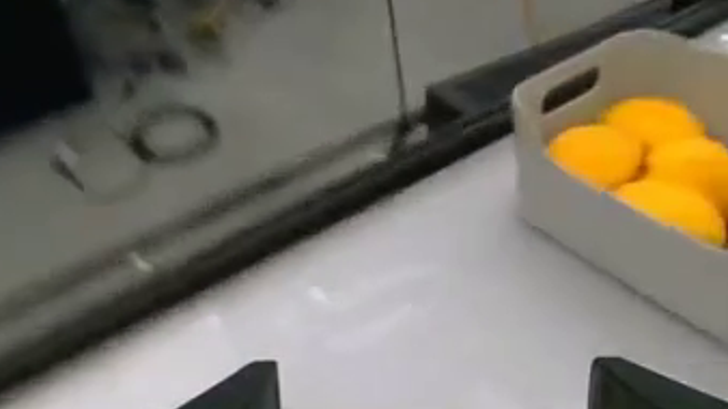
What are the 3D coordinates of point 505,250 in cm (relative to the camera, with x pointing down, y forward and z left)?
(2.9, 43.0, -8.7)

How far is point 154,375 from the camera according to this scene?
37.1 centimetres

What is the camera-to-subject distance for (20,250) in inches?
71.46

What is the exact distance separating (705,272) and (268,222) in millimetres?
252

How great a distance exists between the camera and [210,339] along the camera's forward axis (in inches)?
15.32

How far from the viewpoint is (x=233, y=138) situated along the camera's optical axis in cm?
216.6

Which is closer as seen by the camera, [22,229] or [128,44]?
[22,229]

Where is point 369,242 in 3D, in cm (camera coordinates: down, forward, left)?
(2.5, 44.6, -0.3)

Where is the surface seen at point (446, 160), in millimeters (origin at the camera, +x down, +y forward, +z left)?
(-30, 503, -59)

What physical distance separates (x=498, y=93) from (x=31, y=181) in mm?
1510

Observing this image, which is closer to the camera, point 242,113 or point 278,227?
point 278,227

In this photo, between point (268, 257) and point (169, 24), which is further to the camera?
point (169, 24)

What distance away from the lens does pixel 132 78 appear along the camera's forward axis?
2.54m

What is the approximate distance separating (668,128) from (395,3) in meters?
2.57

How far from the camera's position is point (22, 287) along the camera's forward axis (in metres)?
1.70

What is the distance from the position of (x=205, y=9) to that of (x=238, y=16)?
13.8 centimetres

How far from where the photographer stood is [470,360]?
0.37 m

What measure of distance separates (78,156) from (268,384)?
223.4cm

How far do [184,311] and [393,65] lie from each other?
213.5 centimetres

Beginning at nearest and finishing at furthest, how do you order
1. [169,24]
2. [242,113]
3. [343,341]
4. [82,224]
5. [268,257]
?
[343,341] → [268,257] → [82,224] → [242,113] → [169,24]

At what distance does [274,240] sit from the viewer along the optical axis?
0.44 metres

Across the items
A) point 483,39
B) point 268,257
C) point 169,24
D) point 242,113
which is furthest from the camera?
point 169,24

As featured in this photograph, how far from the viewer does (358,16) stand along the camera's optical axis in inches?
110.67
